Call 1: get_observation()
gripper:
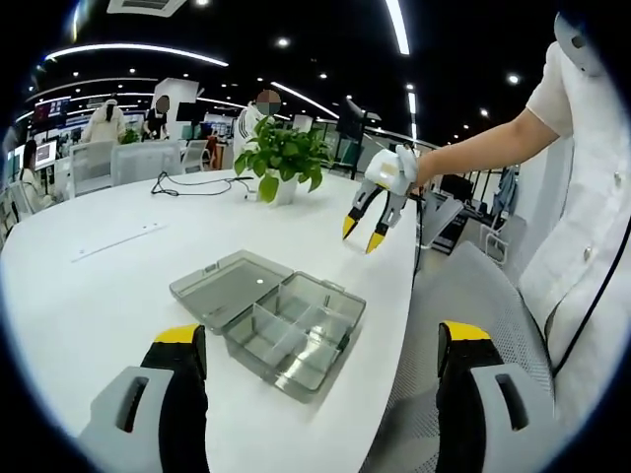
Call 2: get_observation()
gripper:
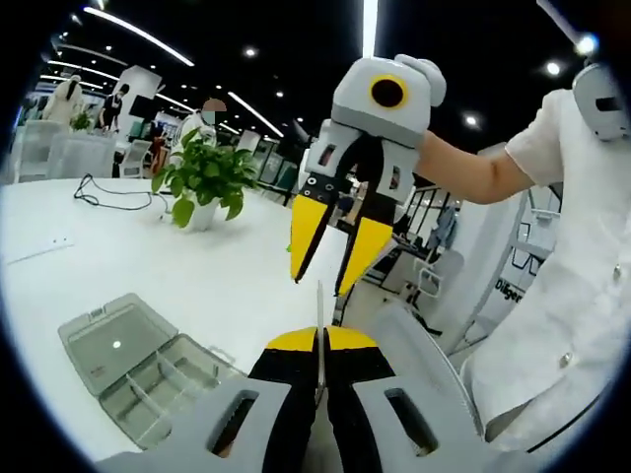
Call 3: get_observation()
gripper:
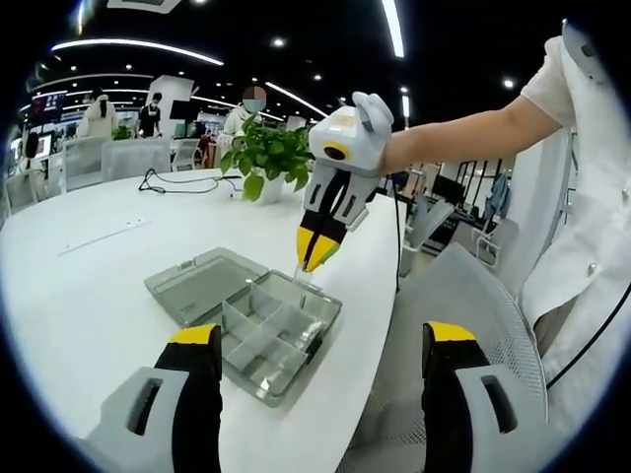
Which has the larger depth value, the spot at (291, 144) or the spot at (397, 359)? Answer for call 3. the spot at (291, 144)
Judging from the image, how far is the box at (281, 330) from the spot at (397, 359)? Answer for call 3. 16.4 cm
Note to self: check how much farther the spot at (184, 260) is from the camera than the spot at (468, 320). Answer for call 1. 11.6 cm
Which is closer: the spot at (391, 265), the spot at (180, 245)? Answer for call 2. the spot at (180, 245)
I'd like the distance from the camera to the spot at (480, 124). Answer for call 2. 207.0 cm
